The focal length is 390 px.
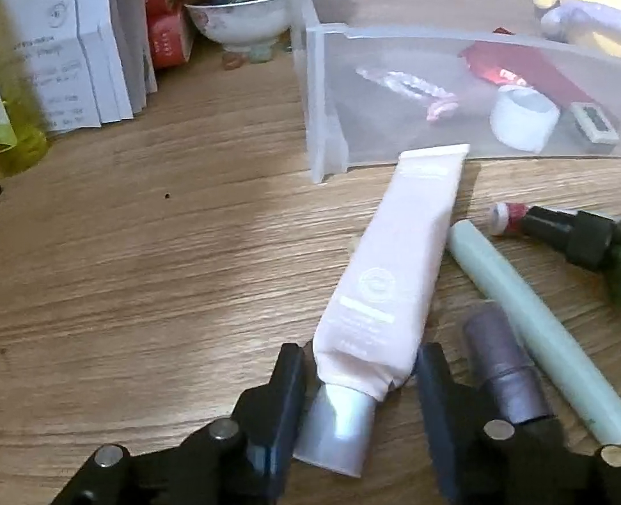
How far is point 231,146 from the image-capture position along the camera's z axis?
214mm

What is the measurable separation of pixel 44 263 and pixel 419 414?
186 mm

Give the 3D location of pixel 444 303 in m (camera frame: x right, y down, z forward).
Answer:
(0.051, 0.019, 0.143)

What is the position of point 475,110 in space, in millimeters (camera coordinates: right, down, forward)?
(78, -69, 169)

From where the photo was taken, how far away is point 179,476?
2.52 inches

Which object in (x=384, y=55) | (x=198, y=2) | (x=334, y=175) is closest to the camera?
(x=384, y=55)

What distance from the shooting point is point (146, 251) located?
0.553 feet

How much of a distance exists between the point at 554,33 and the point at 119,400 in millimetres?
417

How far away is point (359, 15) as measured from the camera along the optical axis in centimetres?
26.2

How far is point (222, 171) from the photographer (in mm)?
200

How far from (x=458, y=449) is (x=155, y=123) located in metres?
0.250

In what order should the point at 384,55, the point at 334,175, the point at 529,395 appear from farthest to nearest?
the point at 334,175 > the point at 384,55 > the point at 529,395

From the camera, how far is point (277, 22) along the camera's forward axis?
10.45 inches

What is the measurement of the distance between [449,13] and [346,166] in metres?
0.189

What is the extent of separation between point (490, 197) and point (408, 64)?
0.078 m

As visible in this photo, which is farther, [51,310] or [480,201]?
[480,201]

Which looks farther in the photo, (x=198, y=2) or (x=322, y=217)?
(x=198, y=2)

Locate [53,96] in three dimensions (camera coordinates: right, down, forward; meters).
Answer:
(-0.184, -0.107, 0.217)

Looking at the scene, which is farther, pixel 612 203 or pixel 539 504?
pixel 612 203

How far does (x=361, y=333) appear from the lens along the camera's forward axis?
0.394 ft

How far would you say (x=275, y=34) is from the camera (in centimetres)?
27.8

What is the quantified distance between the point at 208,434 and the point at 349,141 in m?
0.141

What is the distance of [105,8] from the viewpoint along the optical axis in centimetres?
17.5
